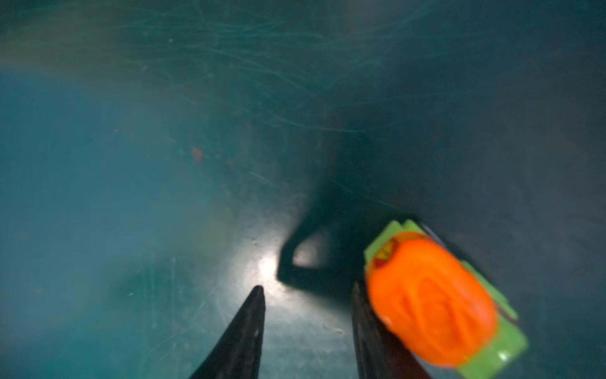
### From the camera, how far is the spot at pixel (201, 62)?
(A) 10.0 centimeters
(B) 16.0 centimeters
A

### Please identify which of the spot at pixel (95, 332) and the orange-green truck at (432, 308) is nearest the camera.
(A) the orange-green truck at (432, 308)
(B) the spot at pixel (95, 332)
A

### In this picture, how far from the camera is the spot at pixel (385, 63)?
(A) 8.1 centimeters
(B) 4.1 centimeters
A

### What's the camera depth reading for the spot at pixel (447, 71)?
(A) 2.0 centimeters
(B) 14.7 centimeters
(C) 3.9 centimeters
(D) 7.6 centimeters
D

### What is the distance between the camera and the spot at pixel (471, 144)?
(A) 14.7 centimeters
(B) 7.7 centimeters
B

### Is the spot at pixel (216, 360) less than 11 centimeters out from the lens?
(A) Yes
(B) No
A

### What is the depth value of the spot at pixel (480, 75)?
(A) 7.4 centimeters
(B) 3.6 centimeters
A

